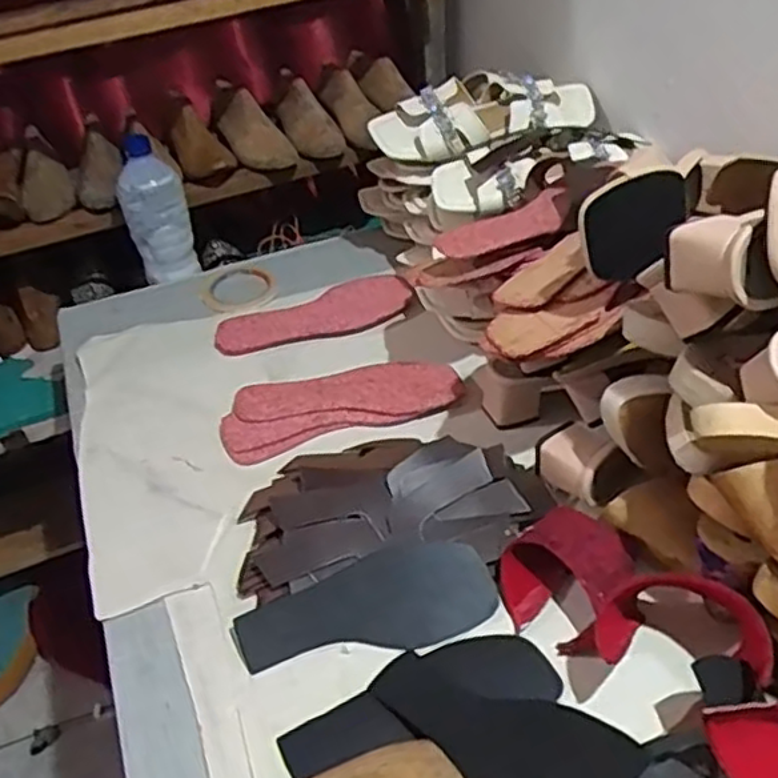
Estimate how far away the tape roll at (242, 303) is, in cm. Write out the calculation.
Edge pixels: (202, 294), (273, 283)
True size ≈ 9.4 cm
Apparent size = √((273 - 202)² + (294 - 283)²) = 72 px
Focal length ≈ 800 px
Distance = focal length · true size / apparent size = 800 · 9.4 / 72 = 104.4 cm
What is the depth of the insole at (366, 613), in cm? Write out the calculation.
Edge pixels: (235, 637), (491, 573)
True size ≈ 21.7 cm
Apparent size = √((491 - 235)² + (637 - 573)²) = 264 px
Distance = focal length · true size / apparent size = 800 · 21.7 / 264 = 65.8 cm
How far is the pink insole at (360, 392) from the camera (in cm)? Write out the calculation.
Edge pixels: (234, 397), (461, 390)
True size ≈ 24.6 cm
Apparent size = √((461 - 234)² + (397 - 390)²) = 227 px
Distance = focal length · true size / apparent size = 800 · 24.6 / 227 = 86.7 cm
